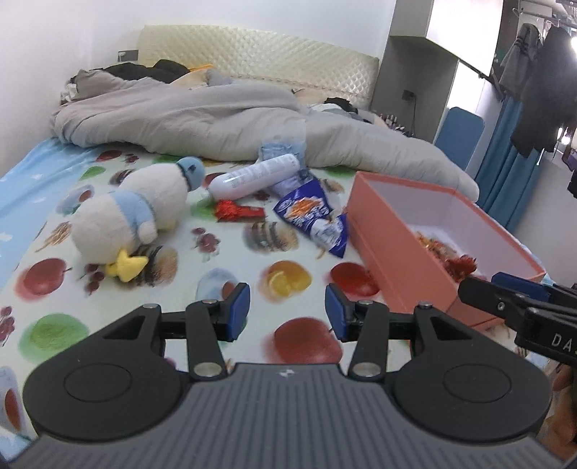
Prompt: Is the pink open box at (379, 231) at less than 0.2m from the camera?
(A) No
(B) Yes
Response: A

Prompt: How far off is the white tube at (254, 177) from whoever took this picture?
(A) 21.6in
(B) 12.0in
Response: A

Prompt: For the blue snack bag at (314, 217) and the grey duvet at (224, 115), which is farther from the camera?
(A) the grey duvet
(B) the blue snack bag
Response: A

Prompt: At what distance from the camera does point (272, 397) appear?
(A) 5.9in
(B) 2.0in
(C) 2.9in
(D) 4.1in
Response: B

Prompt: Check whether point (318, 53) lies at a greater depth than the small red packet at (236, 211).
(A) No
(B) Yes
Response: B

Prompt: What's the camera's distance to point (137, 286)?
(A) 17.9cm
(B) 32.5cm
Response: B

